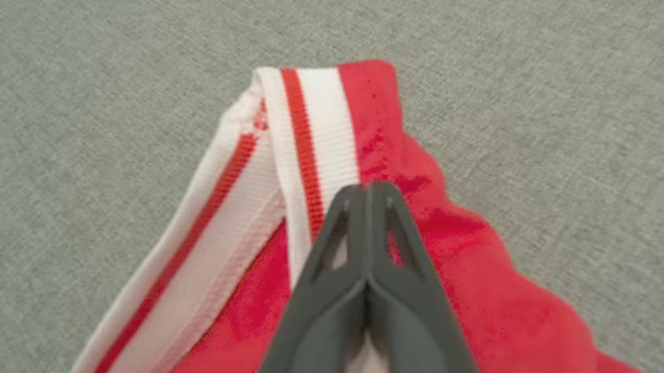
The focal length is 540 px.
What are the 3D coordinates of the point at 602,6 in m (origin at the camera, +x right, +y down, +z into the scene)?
(0.086, -0.057, 0.164)

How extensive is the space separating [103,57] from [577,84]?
16.5 centimetres

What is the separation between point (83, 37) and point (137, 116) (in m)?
0.058

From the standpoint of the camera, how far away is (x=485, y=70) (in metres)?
0.158

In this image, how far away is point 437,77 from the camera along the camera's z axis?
0.527 feet

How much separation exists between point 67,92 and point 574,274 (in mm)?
176

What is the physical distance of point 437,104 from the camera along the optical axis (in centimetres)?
15.5

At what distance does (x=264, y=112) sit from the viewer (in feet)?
0.379

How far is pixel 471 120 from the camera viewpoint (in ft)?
0.490

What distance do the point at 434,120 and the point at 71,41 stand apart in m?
0.150

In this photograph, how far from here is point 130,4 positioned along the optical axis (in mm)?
217

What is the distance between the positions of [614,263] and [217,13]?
0.516 feet

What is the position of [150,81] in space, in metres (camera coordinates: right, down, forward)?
(-0.063, -0.037, 0.187)

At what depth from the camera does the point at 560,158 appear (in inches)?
5.40

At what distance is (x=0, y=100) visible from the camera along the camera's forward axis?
20.2 centimetres

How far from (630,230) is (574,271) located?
1.7 cm

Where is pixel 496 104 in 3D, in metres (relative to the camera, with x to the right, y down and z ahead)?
(0.047, -0.023, 0.150)

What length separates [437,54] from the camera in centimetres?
16.6
